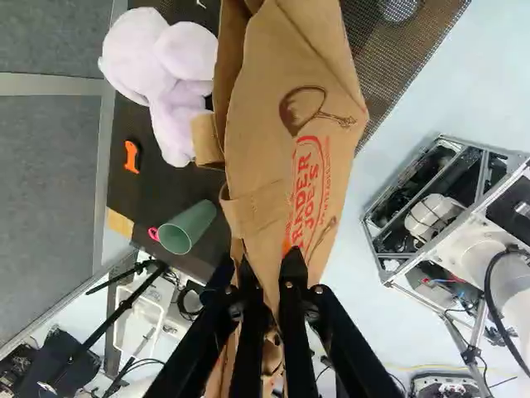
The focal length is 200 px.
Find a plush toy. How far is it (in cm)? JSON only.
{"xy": [159, 64], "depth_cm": 31.2}
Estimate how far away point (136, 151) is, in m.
0.578
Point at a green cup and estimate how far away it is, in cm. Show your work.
Pixel: (199, 215)
Edges: (163, 246), (216, 210)
Span in pixels = sqrt((216 - 163)^2 + (246 - 210)^2) = 64 px
Actual span ≈ 16.9 cm
Distance = focal length * actual span / span in pixels = 200 * 16.9 / 64 = 52.8 cm
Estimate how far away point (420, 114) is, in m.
0.934
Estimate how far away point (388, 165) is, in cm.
106.6
